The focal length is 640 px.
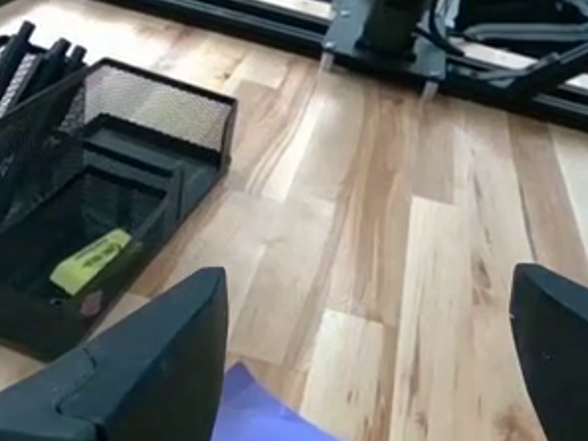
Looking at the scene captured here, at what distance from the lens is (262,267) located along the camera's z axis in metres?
0.390

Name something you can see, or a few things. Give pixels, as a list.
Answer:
- black mesh organizer (34, 192)

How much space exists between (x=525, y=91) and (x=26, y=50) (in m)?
0.478

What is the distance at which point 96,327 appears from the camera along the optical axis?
333 millimetres

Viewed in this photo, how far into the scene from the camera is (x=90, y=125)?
1.537 ft

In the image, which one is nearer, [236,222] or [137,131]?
[236,222]

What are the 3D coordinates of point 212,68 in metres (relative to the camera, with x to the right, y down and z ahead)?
(-0.075, -0.141, 0.591)

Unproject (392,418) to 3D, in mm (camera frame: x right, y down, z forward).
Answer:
(50, 99, 324)

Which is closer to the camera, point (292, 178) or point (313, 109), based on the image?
point (292, 178)

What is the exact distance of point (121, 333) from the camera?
81mm

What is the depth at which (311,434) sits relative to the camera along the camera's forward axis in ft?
1.002

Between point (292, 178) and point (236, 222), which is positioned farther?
point (292, 178)

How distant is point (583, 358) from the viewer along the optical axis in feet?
0.270

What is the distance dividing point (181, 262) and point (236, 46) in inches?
12.89

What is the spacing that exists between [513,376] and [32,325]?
0.254 meters

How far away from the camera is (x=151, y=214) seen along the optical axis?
375 millimetres

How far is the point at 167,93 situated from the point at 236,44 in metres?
0.214

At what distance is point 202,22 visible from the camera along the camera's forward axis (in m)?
0.660
